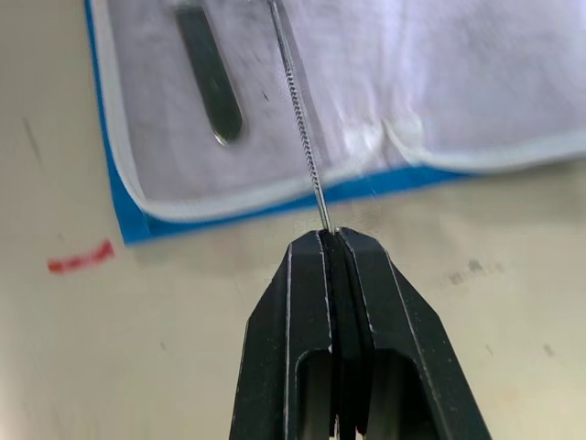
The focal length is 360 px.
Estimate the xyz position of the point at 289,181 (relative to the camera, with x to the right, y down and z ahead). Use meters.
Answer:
(-0.001, -0.011, 0.115)

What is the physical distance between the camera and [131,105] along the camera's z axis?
0.358ft

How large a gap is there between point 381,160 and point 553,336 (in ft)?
0.306

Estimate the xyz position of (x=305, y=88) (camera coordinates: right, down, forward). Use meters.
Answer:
(0.004, -0.041, 0.114)

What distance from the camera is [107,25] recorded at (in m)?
0.110

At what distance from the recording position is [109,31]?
0.361ft

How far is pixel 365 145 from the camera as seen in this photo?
0.118 meters

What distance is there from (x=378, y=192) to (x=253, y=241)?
0.045 meters

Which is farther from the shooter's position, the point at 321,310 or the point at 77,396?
the point at 77,396

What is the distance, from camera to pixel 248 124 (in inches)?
4.45

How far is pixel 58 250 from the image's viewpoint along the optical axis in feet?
0.356

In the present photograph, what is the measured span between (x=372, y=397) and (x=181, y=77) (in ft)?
0.331

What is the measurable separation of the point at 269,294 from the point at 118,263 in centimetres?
6.6

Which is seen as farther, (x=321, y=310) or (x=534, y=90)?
(x=534, y=90)

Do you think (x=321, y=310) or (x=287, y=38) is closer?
(x=321, y=310)

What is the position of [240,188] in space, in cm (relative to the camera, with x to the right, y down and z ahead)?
(-1.7, -0.9, 11.3)

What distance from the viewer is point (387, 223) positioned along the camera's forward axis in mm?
121

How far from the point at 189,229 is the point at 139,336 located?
0.037m

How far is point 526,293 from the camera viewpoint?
0.129m

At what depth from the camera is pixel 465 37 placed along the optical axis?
0.121 metres

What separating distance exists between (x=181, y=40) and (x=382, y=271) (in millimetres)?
93
